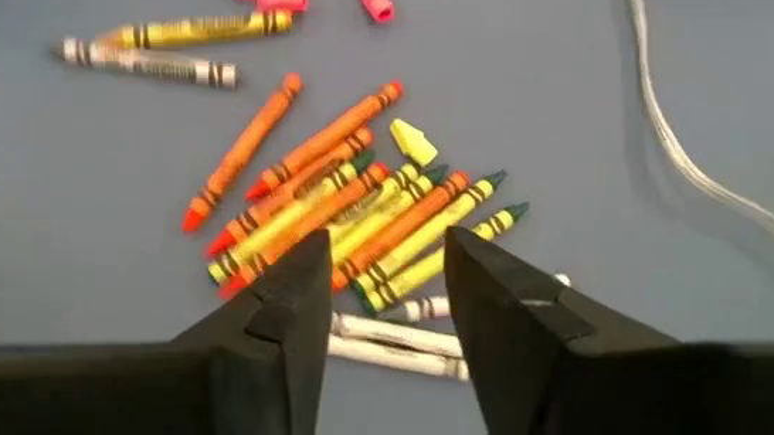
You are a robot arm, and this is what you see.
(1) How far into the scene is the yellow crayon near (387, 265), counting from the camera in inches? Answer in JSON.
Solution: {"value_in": 8}
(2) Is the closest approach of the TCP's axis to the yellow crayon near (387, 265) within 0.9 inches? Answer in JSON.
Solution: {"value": false}
